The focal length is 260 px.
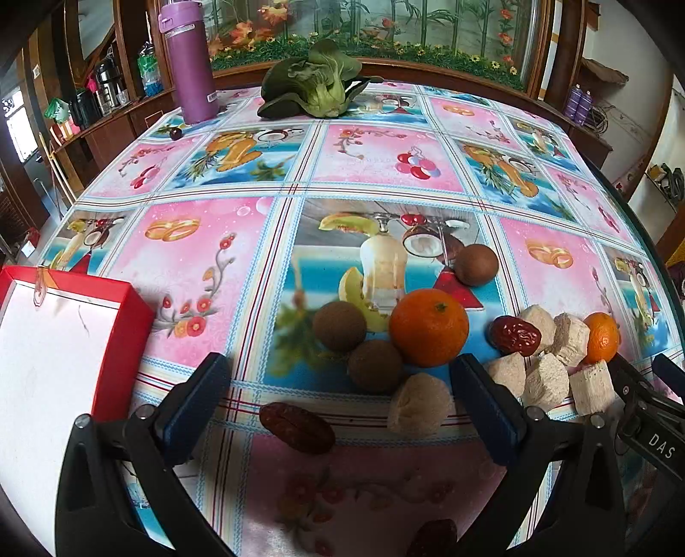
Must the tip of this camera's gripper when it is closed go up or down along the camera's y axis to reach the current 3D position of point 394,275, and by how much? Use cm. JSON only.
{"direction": "up", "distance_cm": 3.8}

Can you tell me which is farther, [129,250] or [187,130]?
[187,130]

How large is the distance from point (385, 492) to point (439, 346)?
0.210 ft

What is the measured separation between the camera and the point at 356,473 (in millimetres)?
85

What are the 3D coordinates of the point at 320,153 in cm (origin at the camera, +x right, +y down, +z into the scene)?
(-1.8, -11.9, 22.1)

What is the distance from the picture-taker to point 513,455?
51mm

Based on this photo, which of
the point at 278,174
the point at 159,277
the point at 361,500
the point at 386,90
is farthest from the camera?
the point at 386,90

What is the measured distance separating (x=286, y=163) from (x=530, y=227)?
0.702ft

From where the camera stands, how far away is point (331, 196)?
18.1 centimetres

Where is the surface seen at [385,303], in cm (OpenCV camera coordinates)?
(2.3, 1.0, 13.2)

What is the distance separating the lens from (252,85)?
423mm

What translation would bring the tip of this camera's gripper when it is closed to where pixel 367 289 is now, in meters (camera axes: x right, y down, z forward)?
(0.015, -0.031, 0.006)

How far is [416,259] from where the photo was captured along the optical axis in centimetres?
14.8

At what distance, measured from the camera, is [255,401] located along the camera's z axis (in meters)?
0.102

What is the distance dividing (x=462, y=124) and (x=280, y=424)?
0.402 meters

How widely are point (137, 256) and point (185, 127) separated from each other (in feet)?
0.943

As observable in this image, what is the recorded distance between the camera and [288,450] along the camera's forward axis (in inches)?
3.56

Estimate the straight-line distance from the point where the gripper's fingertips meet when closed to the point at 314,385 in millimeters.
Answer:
27

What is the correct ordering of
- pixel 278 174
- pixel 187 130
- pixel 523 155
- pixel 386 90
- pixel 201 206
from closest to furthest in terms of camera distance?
pixel 201 206
pixel 278 174
pixel 523 155
pixel 187 130
pixel 386 90

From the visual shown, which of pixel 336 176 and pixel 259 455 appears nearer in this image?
pixel 259 455

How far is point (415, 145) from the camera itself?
0.773 ft

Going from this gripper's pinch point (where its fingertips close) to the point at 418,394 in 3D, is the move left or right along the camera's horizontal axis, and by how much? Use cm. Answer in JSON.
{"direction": "right", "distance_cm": 3.0}

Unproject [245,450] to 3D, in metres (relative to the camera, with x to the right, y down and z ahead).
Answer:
(-0.039, 0.070, 0.089)

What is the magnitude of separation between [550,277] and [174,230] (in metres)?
0.273

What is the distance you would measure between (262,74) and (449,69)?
822mm

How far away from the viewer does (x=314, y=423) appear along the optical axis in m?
0.087

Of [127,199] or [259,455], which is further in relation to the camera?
[127,199]
